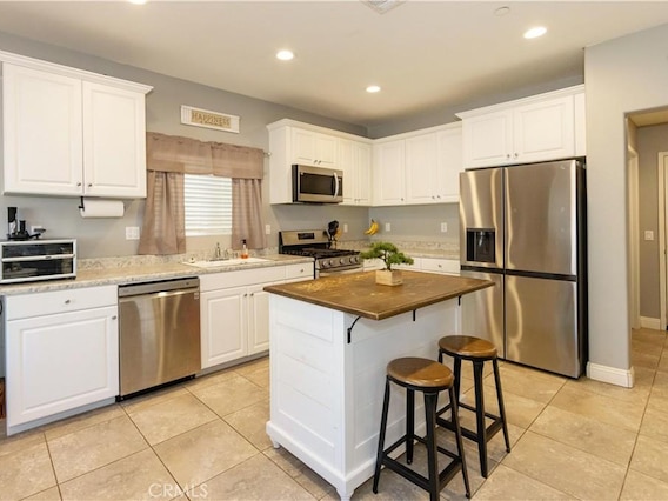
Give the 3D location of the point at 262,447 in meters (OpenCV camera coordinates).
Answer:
(-0.42, 1.16, 2.23)

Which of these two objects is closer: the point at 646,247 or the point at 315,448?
the point at 315,448

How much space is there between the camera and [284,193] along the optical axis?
417 cm

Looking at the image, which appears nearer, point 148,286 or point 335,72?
point 148,286

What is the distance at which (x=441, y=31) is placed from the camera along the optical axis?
2.77 meters

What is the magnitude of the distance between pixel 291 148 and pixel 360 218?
1.72 meters

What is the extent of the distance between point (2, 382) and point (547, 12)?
4.49m

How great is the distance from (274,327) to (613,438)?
2.15 metres

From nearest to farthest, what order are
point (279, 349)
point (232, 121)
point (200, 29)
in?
1. point (279, 349)
2. point (200, 29)
3. point (232, 121)

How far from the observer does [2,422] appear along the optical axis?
2496mm

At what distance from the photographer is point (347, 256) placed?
4.33m

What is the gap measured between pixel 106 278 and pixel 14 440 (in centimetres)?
109

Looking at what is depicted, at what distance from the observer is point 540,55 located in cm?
322

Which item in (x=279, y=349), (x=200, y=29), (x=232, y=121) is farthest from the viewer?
(x=232, y=121)

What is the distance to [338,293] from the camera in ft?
6.64

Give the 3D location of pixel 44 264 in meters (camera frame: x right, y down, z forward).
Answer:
(-1.96, 0.09, 2.53)

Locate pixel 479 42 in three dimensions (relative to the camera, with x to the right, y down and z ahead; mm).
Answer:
(1133, -1621, 2965)

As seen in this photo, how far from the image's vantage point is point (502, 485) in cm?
190

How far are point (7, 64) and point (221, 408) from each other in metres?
2.70

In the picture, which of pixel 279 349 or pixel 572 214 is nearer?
pixel 279 349

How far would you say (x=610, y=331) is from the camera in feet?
10.1

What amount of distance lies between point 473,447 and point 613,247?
199 centimetres

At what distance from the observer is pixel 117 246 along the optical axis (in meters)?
3.25
